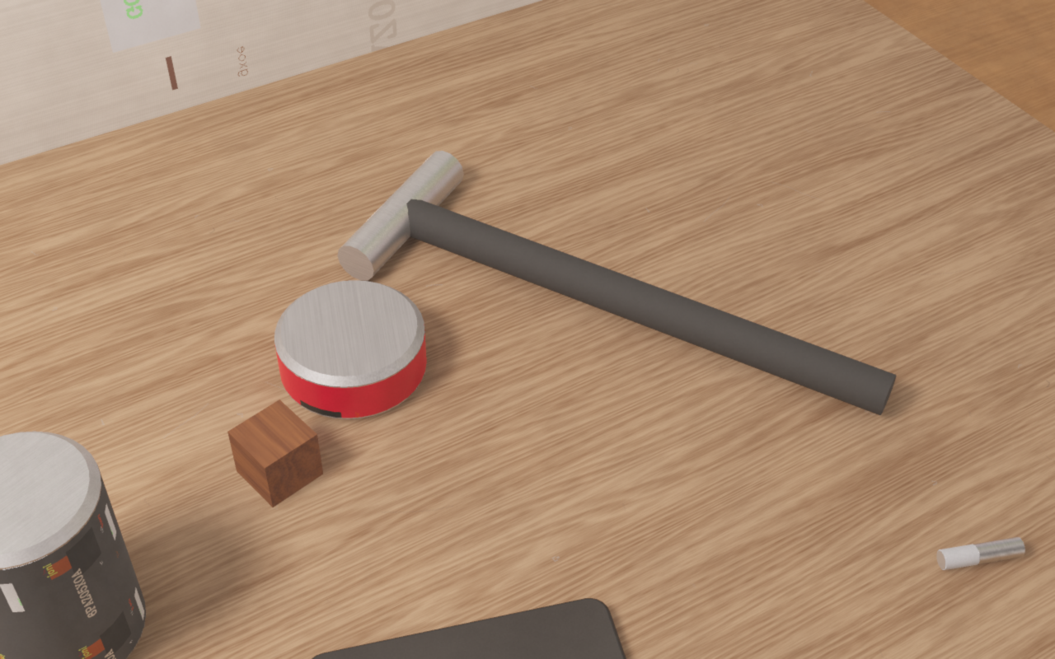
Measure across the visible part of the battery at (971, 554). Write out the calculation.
Actual span ≈ 4.7 cm
Endpoints: (937, 560), (1024, 546)
Apparent span = sqrt((1024 - 937)^2 + (560 - 546)^2) = 88 px
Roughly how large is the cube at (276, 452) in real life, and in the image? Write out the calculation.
Actual span ≈ 4.7 cm
Endpoints: (252, 416), (300, 489)
Apparent span = sqrt((300 - 252)^2 + (489 - 416)^2) = 87 px
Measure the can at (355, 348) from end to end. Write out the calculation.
Actual span ≈ 8.2 cm
Endpoints: (277, 355), (424, 343)
Apparent span = sqrt((424 - 277)^2 + (355 - 343)^2) = 147 px
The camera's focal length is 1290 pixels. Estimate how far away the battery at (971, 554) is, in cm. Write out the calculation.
Depth = focal length * actual span / apparent span = 1290 * 4.7 / 88 = 68.9 cm
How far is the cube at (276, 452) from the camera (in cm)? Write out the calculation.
Depth = focal length * actual span / apparent span = 1290 * 4.7 / 87 = 69.7 cm
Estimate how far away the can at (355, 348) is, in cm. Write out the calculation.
Depth = focal length * actual span / apparent span = 1290 * 8.2 / 147 = 72.0 cm
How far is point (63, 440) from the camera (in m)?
0.575
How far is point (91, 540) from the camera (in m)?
0.557
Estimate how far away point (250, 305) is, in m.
0.795
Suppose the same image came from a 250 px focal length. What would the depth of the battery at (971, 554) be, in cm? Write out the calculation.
Depth = focal length * actual span / apparent span = 250 * 4.7 / 88 = 13.4 cm
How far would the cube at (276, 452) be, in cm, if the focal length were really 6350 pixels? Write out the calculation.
Depth = focal length * actual span / apparent span = 6350 * 4.7 / 87 = 343.0 cm
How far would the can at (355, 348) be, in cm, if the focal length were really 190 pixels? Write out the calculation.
Depth = focal length * actual span / apparent span = 190 * 8.2 / 147 = 10.6 cm
